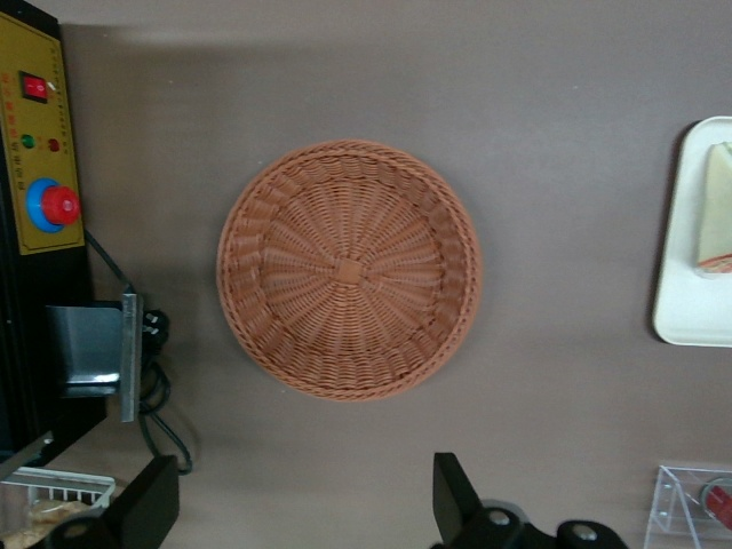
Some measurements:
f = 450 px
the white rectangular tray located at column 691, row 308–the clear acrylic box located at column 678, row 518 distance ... 286 mm.
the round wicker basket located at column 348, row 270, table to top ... 57 mm.
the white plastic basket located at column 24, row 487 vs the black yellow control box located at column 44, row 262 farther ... The white plastic basket.
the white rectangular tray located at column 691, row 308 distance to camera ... 533 mm.
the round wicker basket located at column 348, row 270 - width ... 288 mm.
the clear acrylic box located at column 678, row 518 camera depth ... 584 mm.
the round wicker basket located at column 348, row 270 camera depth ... 529 mm.
